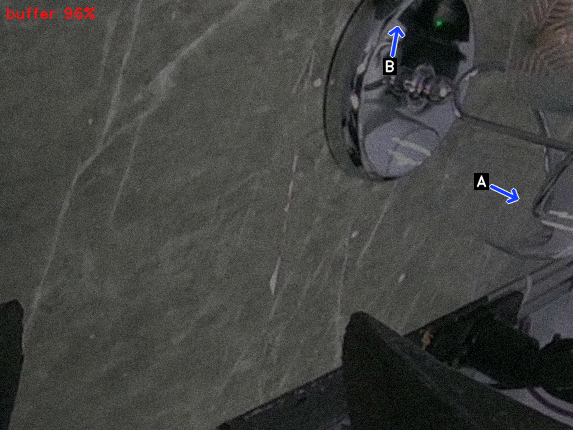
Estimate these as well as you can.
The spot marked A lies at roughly 73cm from the camera.
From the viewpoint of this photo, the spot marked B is 43cm away.
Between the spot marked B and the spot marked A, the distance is 36cm.
